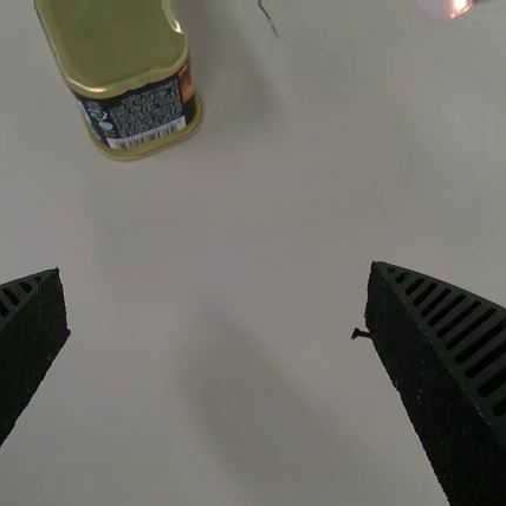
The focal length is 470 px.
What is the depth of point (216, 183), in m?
0.221
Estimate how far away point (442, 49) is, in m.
0.238
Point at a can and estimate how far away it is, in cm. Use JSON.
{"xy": [119, 50], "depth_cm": 17.8}
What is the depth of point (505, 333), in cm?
8.4
